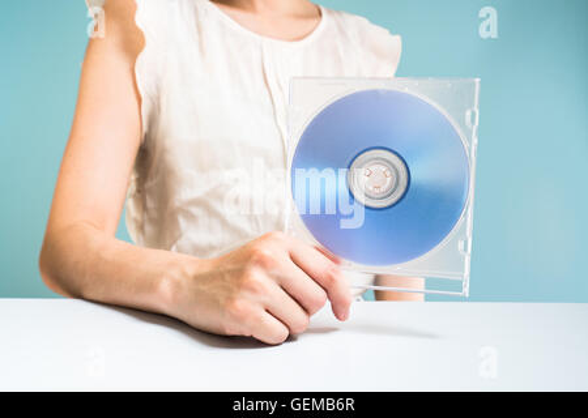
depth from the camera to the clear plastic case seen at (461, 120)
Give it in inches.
The clear plastic case seen at (461, 120) has a depth from the camera of 19.4 inches.
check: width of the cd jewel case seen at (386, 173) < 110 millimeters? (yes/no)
No.
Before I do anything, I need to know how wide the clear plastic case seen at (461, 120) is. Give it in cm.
To fit around the clear plastic case seen at (461, 120), the fingers should spread 14.5 centimeters.
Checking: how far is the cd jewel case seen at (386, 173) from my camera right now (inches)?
Measured from the camera, the cd jewel case seen at (386, 173) is 19.6 inches away.
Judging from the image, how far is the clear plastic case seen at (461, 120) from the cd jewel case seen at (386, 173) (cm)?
The clear plastic case seen at (461, 120) and the cd jewel case seen at (386, 173) sit about 6.0 centimeters from each other.
